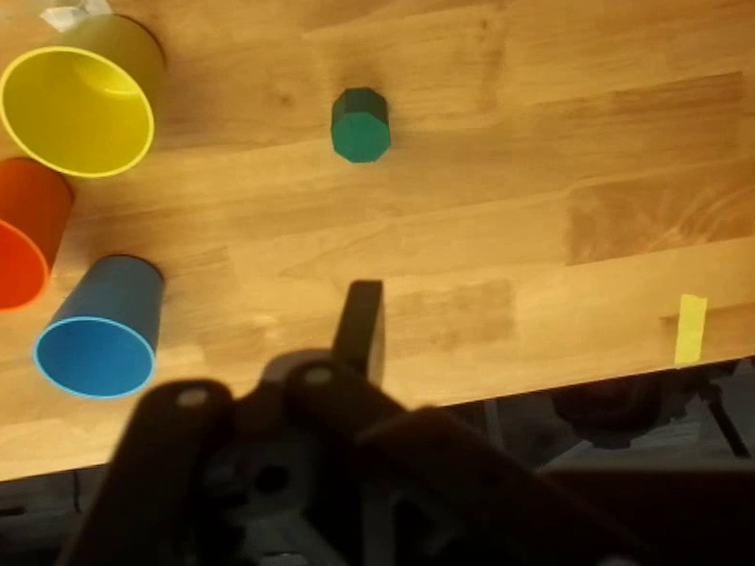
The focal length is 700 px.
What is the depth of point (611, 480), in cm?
9.3
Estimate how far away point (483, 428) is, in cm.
162.3
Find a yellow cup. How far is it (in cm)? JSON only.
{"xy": [83, 84], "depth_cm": 44.7}
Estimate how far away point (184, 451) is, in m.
0.095
